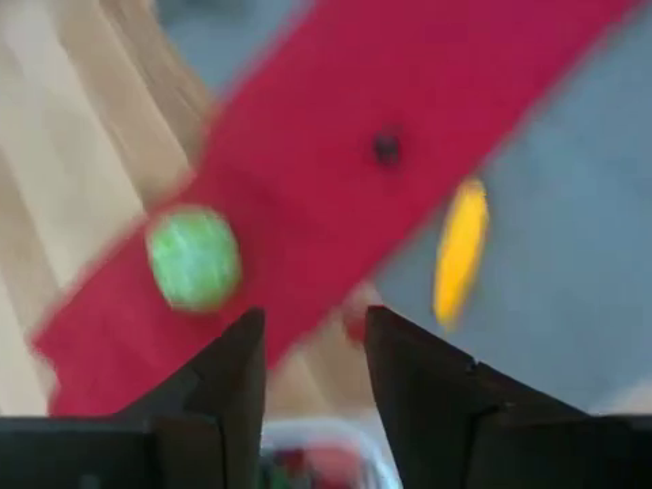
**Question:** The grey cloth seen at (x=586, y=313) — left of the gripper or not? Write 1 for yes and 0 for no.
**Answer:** 0

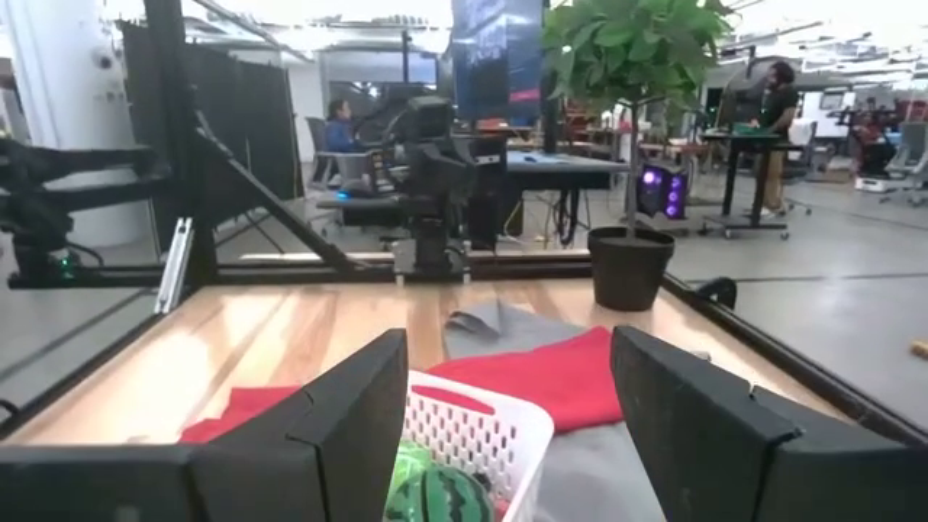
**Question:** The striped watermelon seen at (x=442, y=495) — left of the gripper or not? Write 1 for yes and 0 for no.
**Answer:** 1

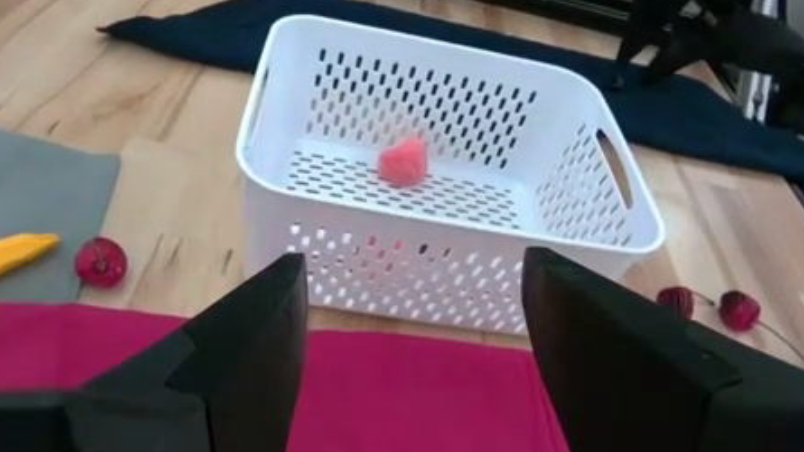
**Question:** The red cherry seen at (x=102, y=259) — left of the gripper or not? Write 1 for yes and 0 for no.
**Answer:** 1

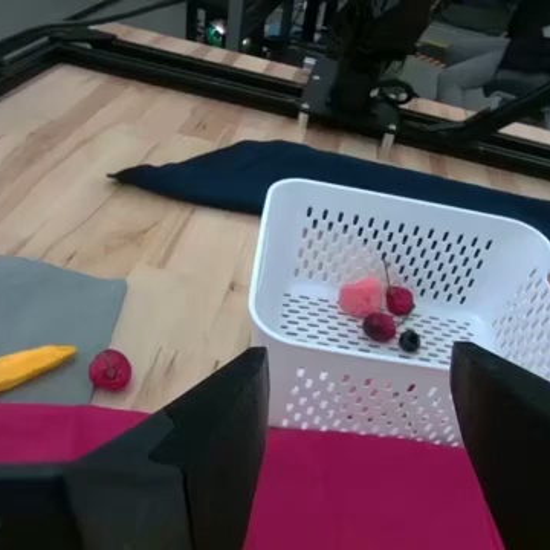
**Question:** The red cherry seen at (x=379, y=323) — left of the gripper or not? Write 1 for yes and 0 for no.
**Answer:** 0

